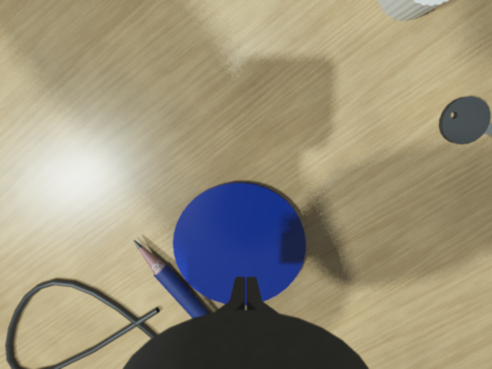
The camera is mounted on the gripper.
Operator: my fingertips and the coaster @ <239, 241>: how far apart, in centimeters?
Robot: 4.0 cm.
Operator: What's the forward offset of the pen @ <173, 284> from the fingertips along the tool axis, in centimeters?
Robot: 3.3 cm.
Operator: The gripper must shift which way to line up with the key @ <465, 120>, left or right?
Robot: Right.
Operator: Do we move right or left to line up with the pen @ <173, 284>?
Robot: Left.
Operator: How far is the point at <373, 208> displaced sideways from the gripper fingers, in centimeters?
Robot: Right by 8.1 cm.
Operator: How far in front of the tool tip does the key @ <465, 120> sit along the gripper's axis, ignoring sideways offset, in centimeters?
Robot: 3.8 cm.
